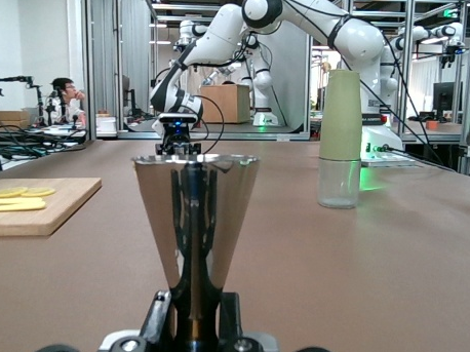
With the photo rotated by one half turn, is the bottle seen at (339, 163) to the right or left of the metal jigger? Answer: Left.
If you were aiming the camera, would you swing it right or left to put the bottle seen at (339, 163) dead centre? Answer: Right.
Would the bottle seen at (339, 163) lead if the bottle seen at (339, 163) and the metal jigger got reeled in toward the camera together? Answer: No.
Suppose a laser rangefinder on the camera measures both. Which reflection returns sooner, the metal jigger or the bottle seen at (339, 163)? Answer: The metal jigger.
